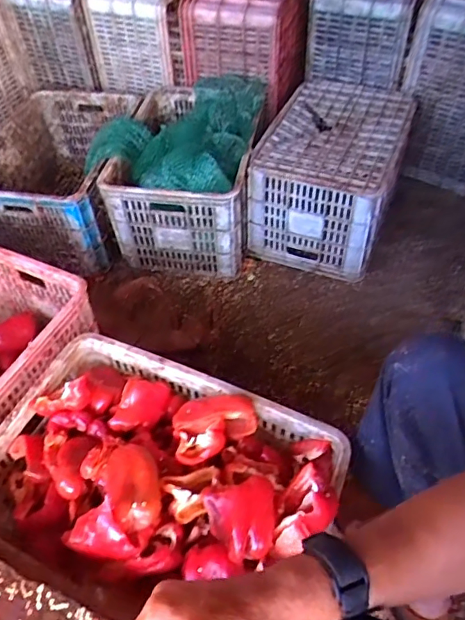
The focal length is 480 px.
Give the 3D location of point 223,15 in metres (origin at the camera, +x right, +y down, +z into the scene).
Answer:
(-0.024, -0.812, 1.331)

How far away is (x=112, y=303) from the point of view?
1265 mm

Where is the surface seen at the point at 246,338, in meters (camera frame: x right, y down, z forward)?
(0.036, 0.070, 1.193)

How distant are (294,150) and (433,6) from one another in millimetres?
638

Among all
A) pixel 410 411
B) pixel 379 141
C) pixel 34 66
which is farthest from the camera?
pixel 34 66

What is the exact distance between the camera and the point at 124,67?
155.0 centimetres

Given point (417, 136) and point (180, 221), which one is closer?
point (180, 221)

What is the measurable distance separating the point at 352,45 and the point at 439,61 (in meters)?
0.254

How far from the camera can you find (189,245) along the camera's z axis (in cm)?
125.7

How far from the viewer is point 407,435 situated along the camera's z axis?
554 millimetres

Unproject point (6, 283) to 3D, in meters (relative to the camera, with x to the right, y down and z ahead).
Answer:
(-0.513, -0.060, 1.100)

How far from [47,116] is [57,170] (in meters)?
0.184

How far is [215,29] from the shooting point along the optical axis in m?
1.342

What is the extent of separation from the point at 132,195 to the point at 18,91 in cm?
90.7

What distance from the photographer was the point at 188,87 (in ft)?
4.864

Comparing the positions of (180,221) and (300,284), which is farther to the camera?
(300,284)

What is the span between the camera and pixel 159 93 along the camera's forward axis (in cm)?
148.9

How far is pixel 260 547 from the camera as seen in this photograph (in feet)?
2.049

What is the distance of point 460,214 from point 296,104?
0.615 metres

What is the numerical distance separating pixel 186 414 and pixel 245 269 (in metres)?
0.649

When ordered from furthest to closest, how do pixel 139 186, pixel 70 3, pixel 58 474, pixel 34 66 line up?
pixel 34 66
pixel 70 3
pixel 139 186
pixel 58 474

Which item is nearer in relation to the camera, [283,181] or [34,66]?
[283,181]

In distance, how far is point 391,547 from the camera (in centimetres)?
34.8
